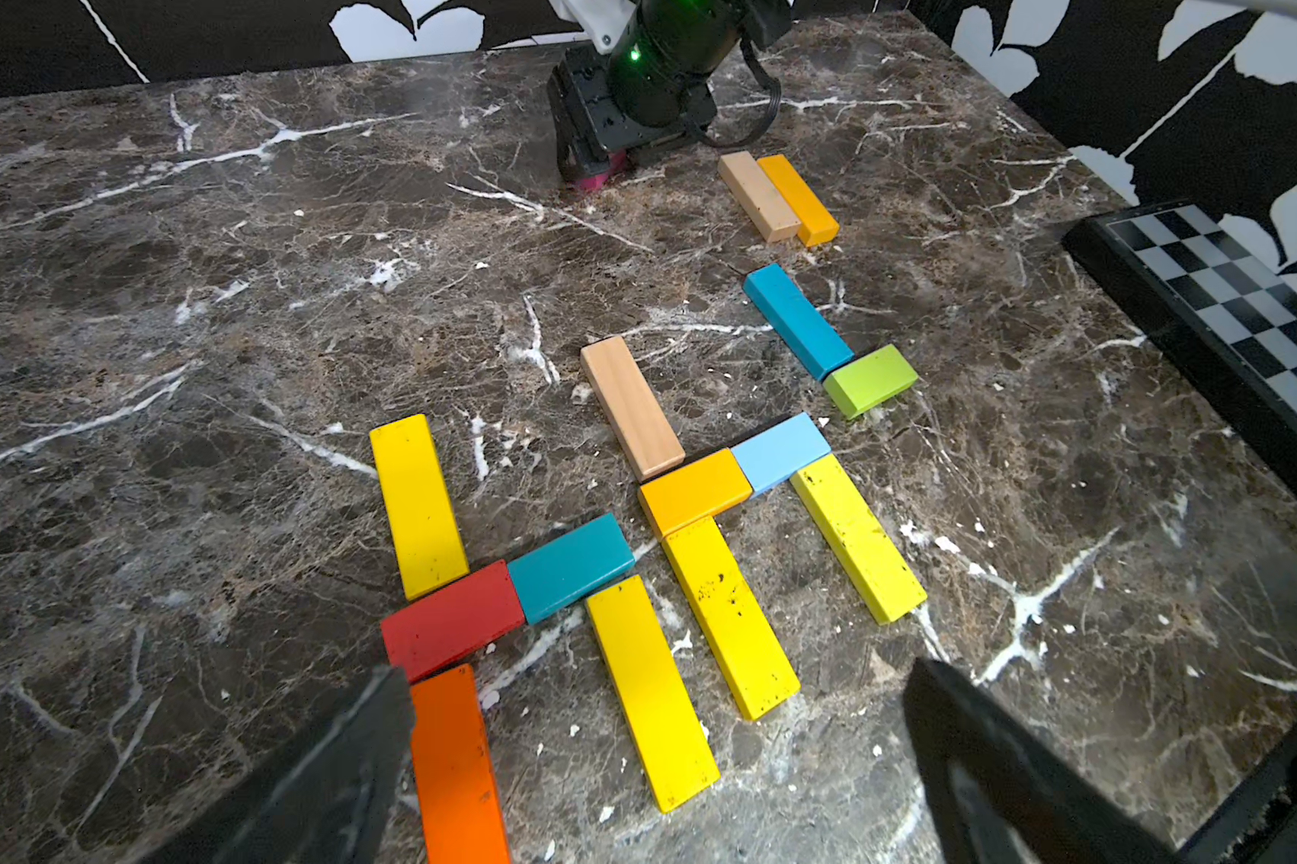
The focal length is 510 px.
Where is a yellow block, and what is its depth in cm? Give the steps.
Position in the image: (665, 725)
Opposite edges: (623, 704), (683, 682)
Span in the image = sqrt((683 - 623)^2 + (704 - 682)^2) = 64 px
Real span ≈ 2.9 cm
Depth = focal length * real span / span in the image = 510 * 2.9 / 64 = 23.1 cm
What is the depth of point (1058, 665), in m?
0.287
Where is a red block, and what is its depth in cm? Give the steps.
Position in the image: (467, 614)
Opposite edges: (436, 591), (469, 653)
Span in the image = sqrt((469 - 436)^2 + (653 - 591)^2) = 70 px
Real span ≈ 3.1 cm
Depth = focal length * real span / span in the image = 510 * 3.1 / 70 = 22.6 cm
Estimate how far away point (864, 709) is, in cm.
26.2
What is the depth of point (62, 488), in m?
0.258
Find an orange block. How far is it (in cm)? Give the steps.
Position in the image: (452, 747)
Opposite edges: (415, 777), (490, 763)
Span in the image = sqrt((490 - 415)^2 + (777 - 763)^2) = 76 px
Real span ≈ 3.1 cm
Depth = focal length * real span / span in the image = 510 * 3.1 / 76 = 20.8 cm
